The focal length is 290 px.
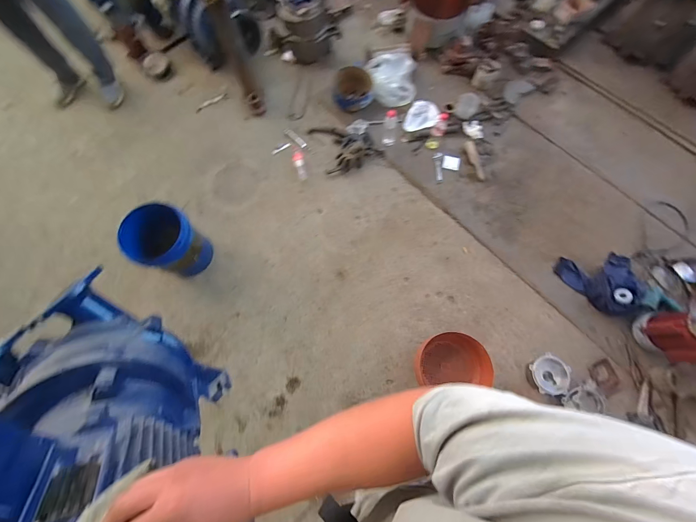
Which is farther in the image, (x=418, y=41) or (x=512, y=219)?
(x=418, y=41)

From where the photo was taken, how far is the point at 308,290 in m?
1.509

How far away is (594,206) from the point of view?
1.571 meters

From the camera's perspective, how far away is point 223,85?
77.30 inches

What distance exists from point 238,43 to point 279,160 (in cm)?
61.7

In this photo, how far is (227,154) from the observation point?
174.0 centimetres

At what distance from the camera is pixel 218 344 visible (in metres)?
1.481

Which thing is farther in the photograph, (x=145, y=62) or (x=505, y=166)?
(x=145, y=62)

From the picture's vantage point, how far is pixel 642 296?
1377 mm

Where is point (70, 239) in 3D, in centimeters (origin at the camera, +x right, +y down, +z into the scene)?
(-157.0, -12.3, 167.1)

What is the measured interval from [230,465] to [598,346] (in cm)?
170.1

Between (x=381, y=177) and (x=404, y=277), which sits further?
(x=381, y=177)

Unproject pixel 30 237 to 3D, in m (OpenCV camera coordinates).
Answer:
(-1.852, -0.134, 1.719)

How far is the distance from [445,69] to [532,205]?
99.2 cm

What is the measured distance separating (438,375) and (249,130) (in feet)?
5.683

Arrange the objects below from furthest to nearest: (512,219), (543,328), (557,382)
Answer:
1. (512,219)
2. (543,328)
3. (557,382)

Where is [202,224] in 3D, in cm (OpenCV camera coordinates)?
(-80.7, -20.2, 163.4)

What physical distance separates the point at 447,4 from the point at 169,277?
6.935 feet

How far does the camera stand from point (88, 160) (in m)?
1.825

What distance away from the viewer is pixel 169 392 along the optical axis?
2.037ft

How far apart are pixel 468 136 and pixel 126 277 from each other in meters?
2.046

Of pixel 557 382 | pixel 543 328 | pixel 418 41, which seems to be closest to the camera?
pixel 557 382

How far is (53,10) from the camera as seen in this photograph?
1.491 m
